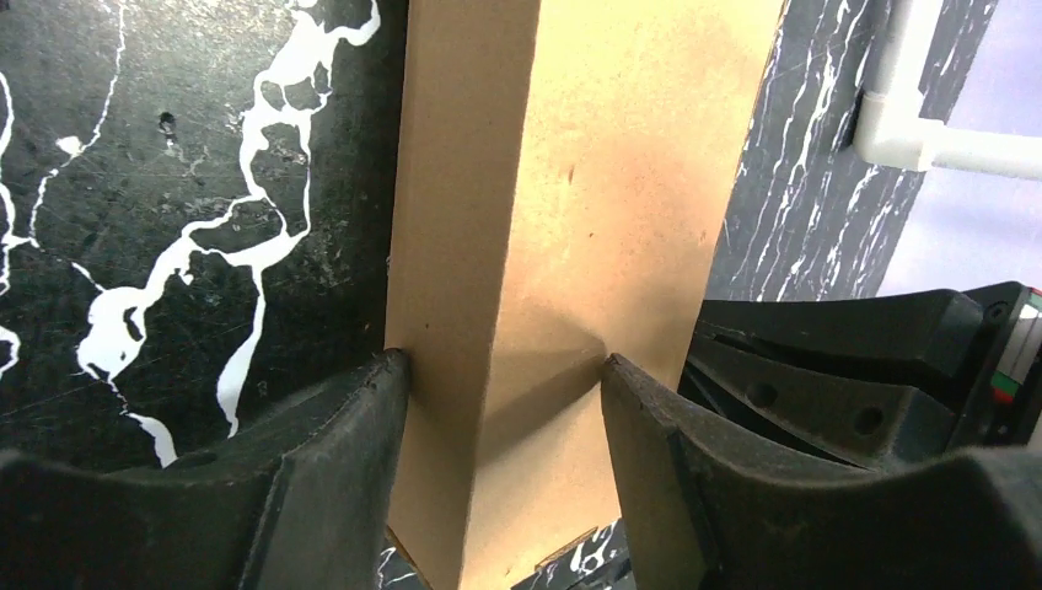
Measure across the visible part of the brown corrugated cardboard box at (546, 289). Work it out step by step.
Real size ~ 9.5 cm
Edge pixels: (389, 277), (699, 302)
Apparent size = sqrt((699 - 389)**2 + (302 - 277)**2) = 311 px
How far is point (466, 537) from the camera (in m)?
0.135
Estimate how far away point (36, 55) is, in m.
0.089
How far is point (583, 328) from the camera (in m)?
0.134
